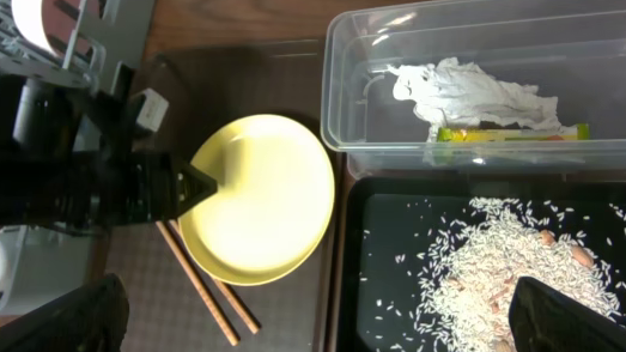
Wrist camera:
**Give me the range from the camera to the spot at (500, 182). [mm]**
365 mm

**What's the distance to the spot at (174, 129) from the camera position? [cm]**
49.4 cm

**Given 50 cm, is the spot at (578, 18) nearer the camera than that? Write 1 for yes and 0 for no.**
1

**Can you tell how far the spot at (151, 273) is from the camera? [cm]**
45.1 cm

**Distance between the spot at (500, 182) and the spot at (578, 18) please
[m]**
0.166 m

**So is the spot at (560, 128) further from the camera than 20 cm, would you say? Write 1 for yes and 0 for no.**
1

